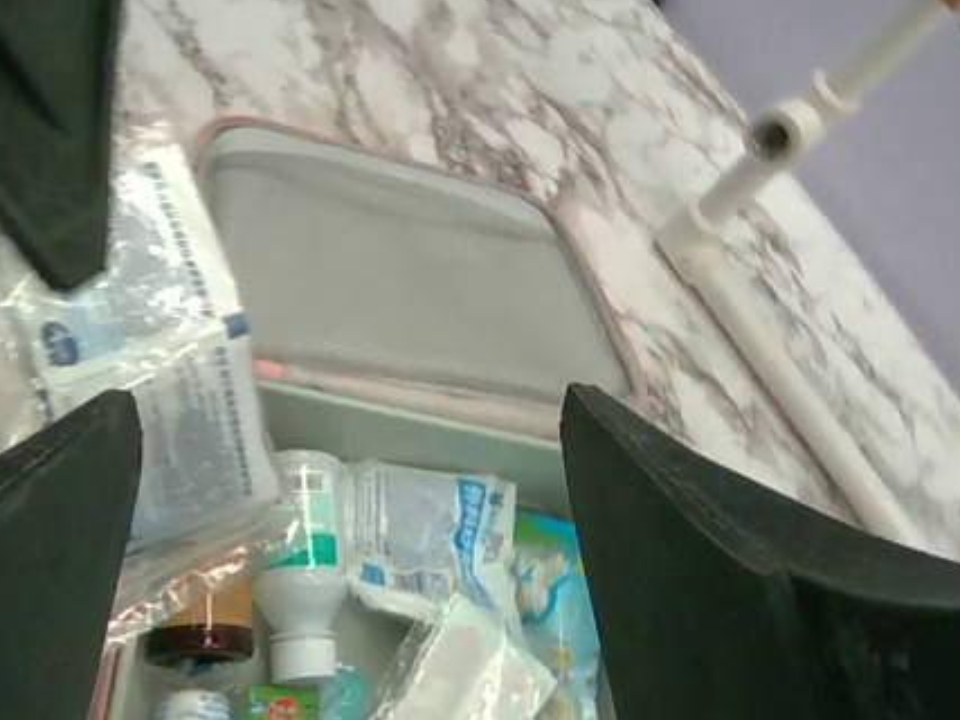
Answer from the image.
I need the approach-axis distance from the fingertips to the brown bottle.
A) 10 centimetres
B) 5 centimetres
B

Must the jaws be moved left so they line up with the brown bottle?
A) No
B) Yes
B

